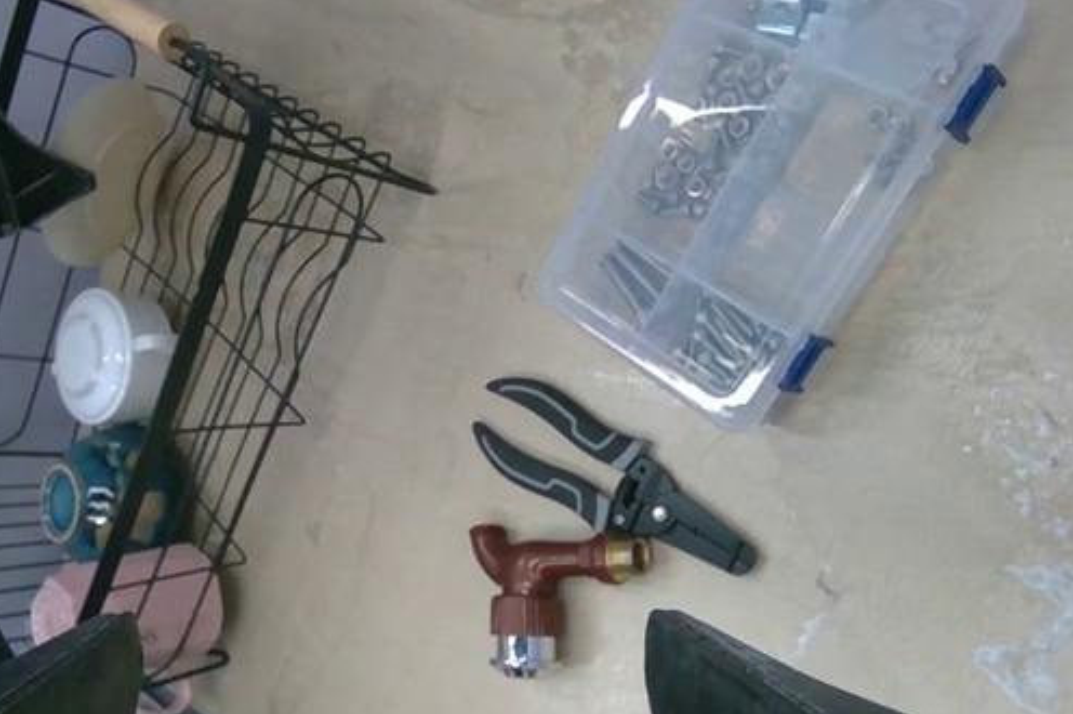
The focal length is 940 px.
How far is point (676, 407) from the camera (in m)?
0.473
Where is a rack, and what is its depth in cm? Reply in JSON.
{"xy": [277, 228], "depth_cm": 69.1}
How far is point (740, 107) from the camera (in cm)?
43.8
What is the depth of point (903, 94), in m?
0.370
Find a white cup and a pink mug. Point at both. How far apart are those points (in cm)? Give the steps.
White cup: pixel (111, 347), depth ≈ 71.1 cm
Pink mug: pixel (169, 589), depth ≈ 65.8 cm
Difference across the image ≈ 18.1 cm
Depth difference = 71.1 - 65.8 = 5.3 cm
Straight-line distance = sqrt(difference across the image^2 + depth difference^2) = sqrt(18.1^2 + 5.3^2) = 18.9 cm
